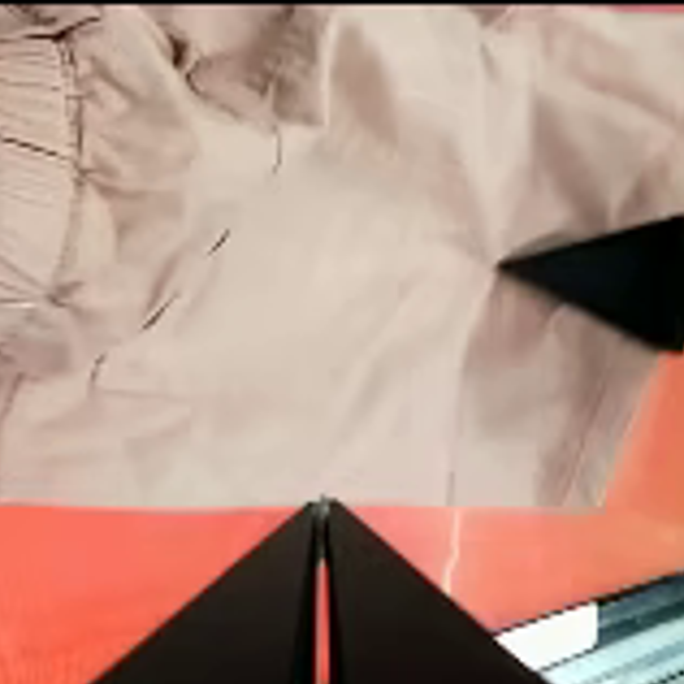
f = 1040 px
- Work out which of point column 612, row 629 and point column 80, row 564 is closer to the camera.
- Point column 80, row 564.
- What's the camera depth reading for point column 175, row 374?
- About 352 millimetres.
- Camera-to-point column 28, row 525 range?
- About 330 millimetres.
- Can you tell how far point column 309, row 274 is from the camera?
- About 387 millimetres.
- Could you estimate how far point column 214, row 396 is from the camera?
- About 367 millimetres.
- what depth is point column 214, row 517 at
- About 379 millimetres.
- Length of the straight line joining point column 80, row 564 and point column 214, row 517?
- About 55 millimetres.
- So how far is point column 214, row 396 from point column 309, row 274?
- About 59 millimetres.
